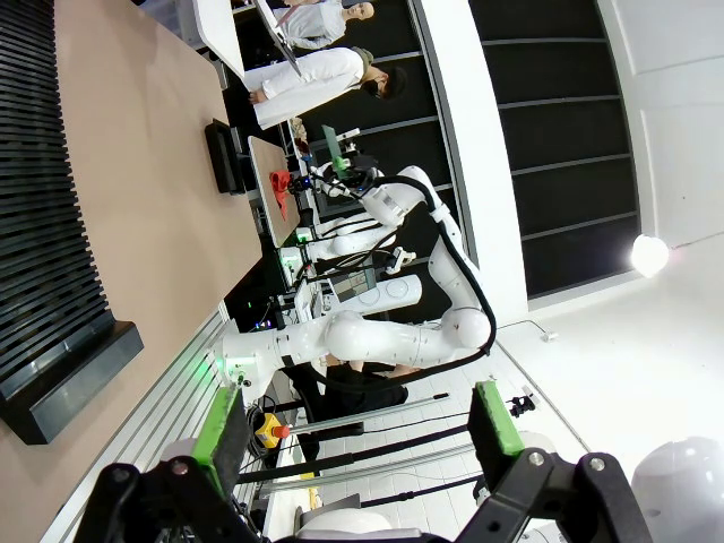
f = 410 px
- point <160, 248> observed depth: 55.0 centimeters
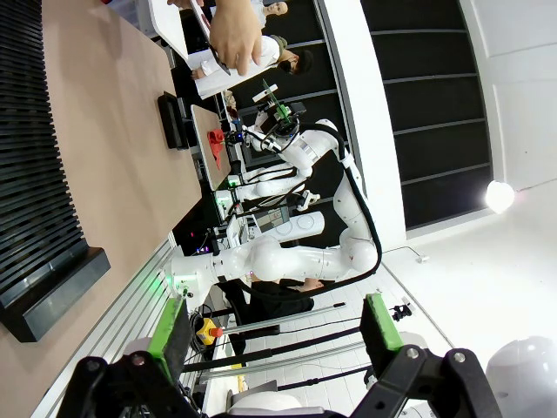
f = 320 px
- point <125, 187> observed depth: 56.3 centimeters
